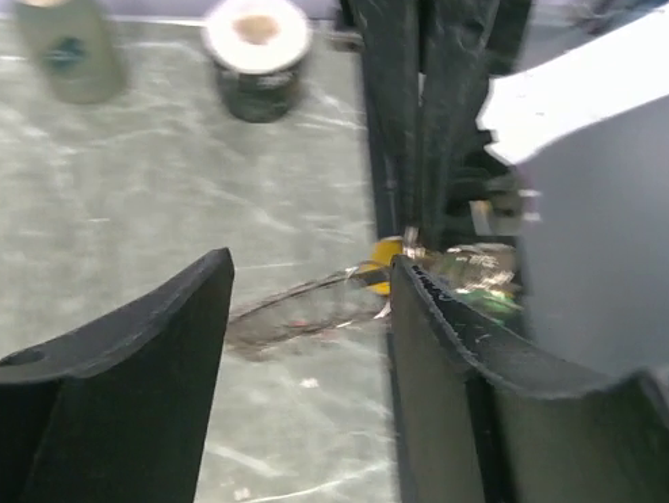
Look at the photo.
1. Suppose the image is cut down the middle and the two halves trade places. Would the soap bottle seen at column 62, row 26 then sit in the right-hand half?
yes
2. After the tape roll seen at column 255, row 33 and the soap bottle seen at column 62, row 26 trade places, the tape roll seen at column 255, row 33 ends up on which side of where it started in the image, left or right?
left
